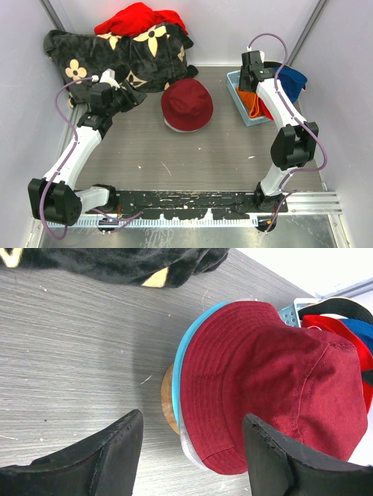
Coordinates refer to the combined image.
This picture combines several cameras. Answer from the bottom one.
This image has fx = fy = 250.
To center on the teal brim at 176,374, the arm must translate left.
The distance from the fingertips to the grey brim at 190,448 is 16.2 centimetres.
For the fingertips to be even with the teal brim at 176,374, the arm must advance 11.8 centimetres.
